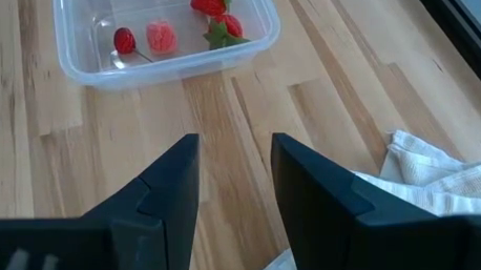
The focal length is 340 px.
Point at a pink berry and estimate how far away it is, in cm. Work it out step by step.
Location: (162, 37)
Endpoints: (147, 40), (176, 35)
Span in pixels = √((176 − 147)² + (40 − 35)²) = 29 px
Real span ≈ 2.7 cm
Depth = focal length × real span / span in pixels = 340 × 2.7 / 29 = 31.7 cm
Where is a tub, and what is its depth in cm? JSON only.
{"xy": [167, 13], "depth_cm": 33.9}
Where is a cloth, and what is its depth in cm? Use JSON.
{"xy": [438, 180], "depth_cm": 26.3}
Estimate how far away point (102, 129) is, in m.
0.28
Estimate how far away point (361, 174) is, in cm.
26.7
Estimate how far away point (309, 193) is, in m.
0.07
